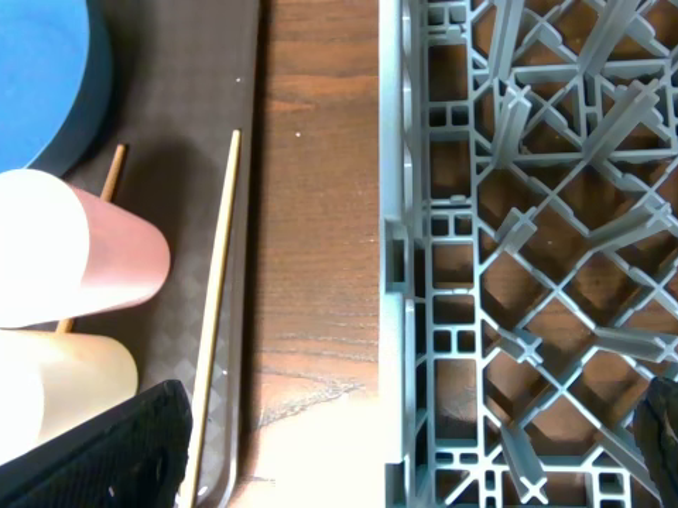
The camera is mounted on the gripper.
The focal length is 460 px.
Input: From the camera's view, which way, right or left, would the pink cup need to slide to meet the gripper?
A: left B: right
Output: B
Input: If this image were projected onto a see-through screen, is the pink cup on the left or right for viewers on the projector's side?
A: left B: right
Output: A
